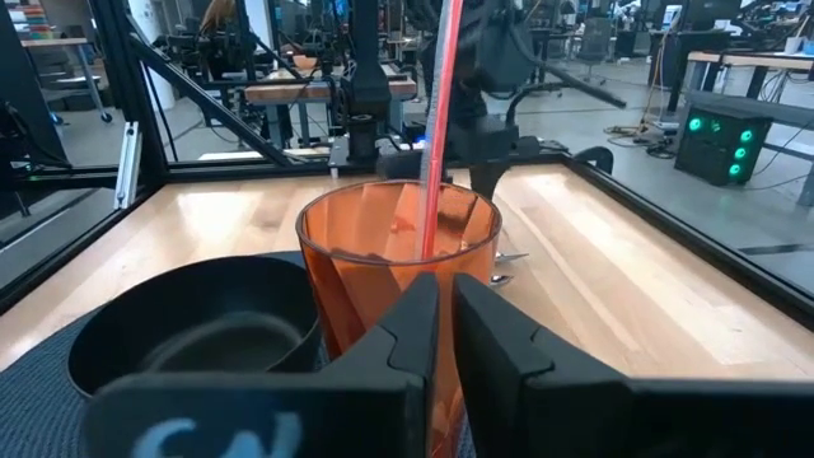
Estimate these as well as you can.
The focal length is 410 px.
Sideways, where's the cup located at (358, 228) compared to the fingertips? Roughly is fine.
Left 3 cm.
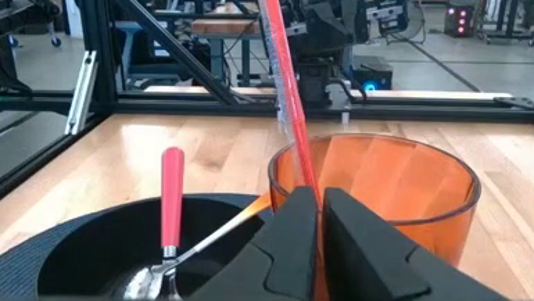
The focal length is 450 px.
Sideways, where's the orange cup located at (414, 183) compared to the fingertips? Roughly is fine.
Right 6 cm.
